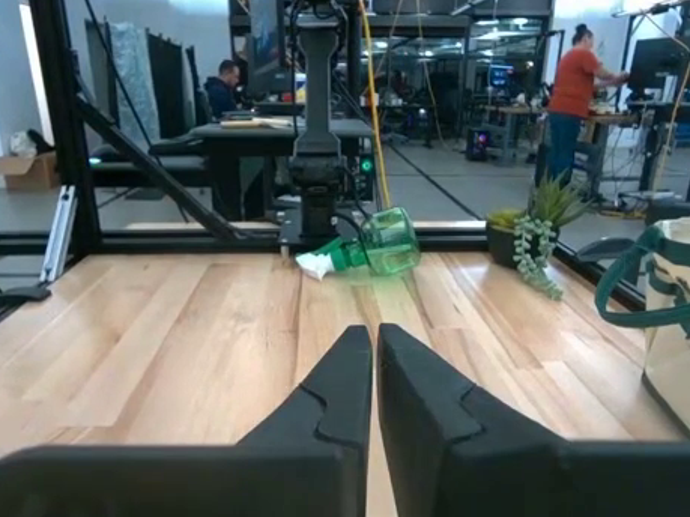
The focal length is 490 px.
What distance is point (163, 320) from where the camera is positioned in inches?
21.05

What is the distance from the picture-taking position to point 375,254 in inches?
26.91

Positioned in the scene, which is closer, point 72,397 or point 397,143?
point 72,397

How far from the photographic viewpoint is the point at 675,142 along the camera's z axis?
16.076 feet

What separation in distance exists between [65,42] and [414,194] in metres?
4.14

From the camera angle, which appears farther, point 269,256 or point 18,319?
point 269,256

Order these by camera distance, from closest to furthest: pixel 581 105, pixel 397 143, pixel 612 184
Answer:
pixel 581 105 < pixel 612 184 < pixel 397 143

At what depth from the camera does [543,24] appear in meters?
5.36

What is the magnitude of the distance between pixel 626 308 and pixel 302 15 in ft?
1.98

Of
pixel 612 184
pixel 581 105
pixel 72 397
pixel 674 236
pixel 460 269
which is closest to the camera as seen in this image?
pixel 674 236

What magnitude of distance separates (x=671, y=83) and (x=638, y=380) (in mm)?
4901

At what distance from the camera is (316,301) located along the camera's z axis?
23.36 inches

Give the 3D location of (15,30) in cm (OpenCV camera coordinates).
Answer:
(-363.6, -251.7, 520.6)

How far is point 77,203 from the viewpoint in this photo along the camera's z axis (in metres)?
0.71

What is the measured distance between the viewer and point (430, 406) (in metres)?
0.07

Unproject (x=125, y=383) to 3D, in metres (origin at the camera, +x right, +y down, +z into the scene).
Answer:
(-0.194, 0.111, 0.421)

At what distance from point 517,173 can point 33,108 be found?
18.586 ft

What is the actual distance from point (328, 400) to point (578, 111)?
190.37 inches

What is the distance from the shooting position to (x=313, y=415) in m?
0.06

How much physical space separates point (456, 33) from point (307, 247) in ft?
17.95

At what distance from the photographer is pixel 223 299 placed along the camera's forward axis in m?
0.59

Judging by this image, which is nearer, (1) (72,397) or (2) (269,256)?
(1) (72,397)

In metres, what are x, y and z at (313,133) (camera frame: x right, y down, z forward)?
(-0.048, -0.188, 0.730)
